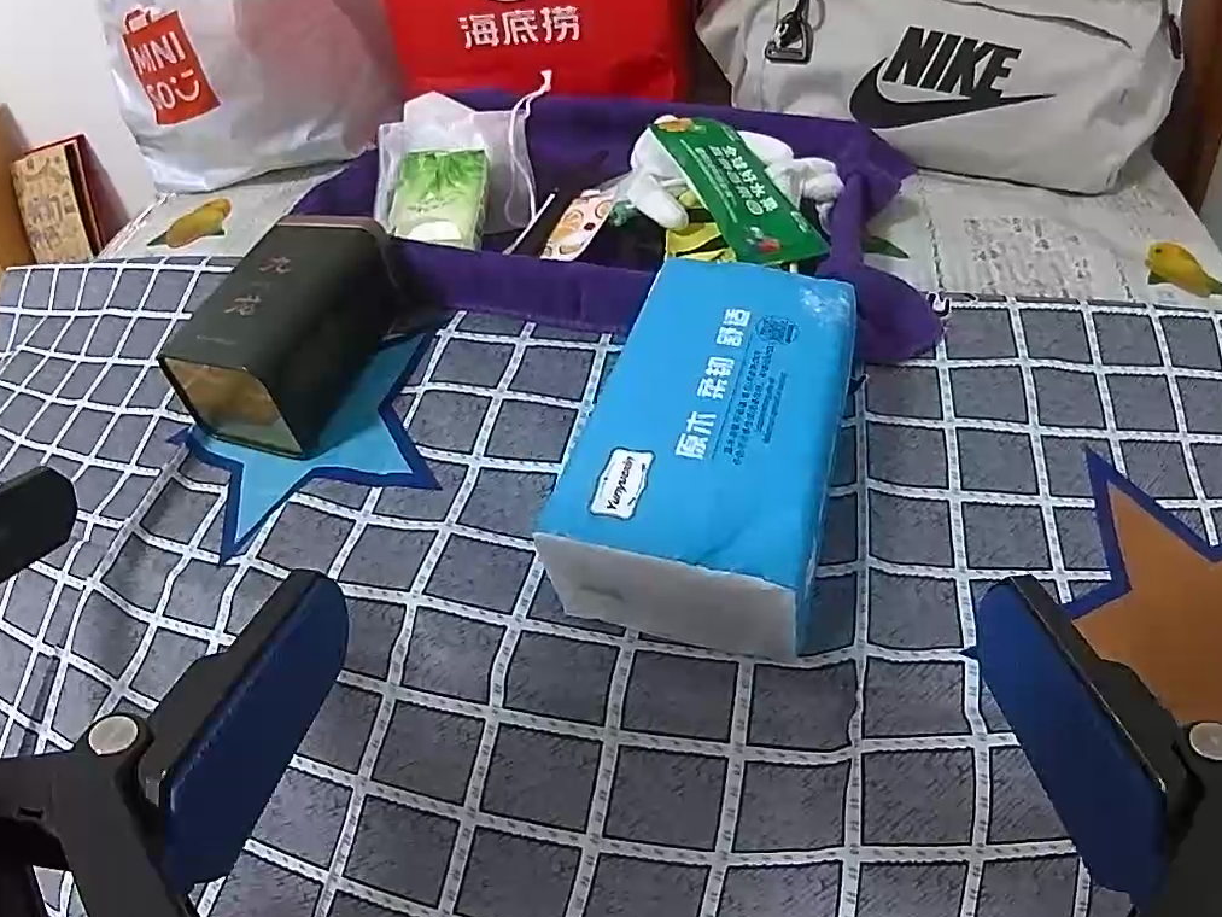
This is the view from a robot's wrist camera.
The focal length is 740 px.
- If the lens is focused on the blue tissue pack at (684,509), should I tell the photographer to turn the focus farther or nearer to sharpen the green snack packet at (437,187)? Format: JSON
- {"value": "farther"}
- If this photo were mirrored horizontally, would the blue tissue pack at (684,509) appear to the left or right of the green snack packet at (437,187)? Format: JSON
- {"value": "left"}
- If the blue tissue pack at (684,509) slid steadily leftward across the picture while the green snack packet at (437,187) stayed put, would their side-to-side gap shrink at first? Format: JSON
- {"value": "yes"}
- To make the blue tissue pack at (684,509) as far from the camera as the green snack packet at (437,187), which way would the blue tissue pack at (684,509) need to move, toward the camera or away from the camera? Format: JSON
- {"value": "away from the camera"}
